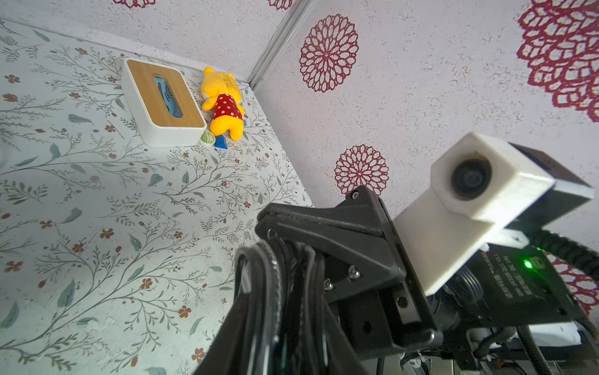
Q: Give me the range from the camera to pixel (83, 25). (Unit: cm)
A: That's 47 centimeters.
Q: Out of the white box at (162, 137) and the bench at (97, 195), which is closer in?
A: The bench is in front.
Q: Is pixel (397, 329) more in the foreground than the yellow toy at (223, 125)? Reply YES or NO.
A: YES.
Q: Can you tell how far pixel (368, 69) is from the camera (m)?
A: Looks like 0.62 meters.
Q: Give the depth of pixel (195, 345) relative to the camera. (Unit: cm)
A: About 32 centimeters from the camera.
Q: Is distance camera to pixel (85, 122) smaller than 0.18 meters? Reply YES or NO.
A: NO.
